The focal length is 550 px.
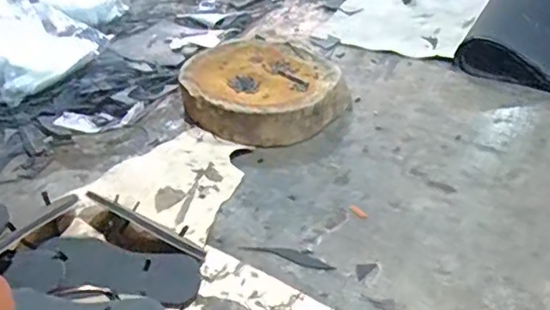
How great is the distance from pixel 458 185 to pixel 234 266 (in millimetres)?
487

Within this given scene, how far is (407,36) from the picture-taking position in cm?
154.9

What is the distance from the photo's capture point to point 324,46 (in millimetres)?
1510

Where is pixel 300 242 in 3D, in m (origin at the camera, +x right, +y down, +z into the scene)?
(0.043, 0.145, 0.905)

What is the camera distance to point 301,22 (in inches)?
65.78

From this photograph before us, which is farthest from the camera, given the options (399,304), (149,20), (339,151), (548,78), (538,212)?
(149,20)

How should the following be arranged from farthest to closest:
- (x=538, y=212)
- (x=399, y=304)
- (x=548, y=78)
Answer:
(x=548, y=78) > (x=538, y=212) > (x=399, y=304)

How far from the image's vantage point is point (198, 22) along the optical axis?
178.8 centimetres

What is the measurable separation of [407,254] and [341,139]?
0.34 meters

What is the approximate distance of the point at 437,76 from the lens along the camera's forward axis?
1.36 metres

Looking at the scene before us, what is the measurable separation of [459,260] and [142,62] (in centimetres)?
103.6

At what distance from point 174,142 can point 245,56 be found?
1.030 ft

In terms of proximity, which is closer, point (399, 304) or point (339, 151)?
point (399, 304)

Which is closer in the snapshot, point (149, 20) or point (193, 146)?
point (193, 146)

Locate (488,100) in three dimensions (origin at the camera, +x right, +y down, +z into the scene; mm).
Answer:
(494, -126, 1271)

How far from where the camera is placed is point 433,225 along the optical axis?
97.1 centimetres

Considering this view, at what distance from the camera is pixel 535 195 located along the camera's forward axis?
3.438ft

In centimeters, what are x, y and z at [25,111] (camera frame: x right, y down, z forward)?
(-60.2, -10.4, 132.3)

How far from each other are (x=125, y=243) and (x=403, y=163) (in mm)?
554

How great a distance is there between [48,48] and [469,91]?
106.8cm

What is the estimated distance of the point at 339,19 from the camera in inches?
64.82

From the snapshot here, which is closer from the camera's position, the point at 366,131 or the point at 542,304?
the point at 542,304

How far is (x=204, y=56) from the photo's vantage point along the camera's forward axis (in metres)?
1.32
